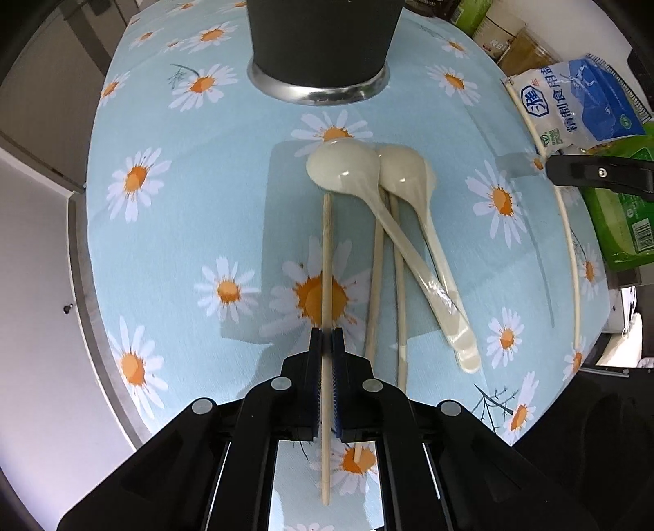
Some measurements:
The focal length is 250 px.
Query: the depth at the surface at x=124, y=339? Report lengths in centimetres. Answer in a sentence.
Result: The surface at x=124, y=339 lies at roughly 12.3 cm from the camera.
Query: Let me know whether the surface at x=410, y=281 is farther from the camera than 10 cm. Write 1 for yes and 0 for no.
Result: 1
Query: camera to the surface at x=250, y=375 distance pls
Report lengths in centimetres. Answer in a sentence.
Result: From the lens, the surface at x=250, y=375 is about 12.9 cm away.
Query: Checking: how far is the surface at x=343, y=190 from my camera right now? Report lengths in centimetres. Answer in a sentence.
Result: The camera is separated from the surface at x=343, y=190 by 13.6 cm.
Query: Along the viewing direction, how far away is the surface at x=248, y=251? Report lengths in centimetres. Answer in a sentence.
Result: Judging by eye, the surface at x=248, y=251 is 13.7 cm from the camera.
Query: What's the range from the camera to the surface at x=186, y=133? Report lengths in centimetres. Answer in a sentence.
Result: In camera coordinates, the surface at x=186, y=133 has a depth of 14.3 cm.
